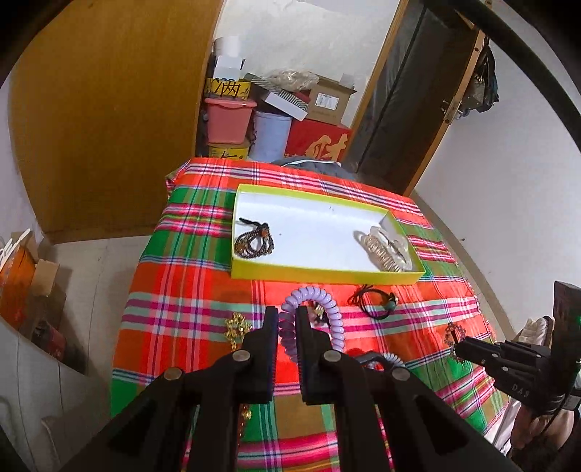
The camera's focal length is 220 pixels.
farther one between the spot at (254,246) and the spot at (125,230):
spot at (125,230)
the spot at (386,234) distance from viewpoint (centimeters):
33
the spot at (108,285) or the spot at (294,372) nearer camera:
spot at (294,372)
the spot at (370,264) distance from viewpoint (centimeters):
32
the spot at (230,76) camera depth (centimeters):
69
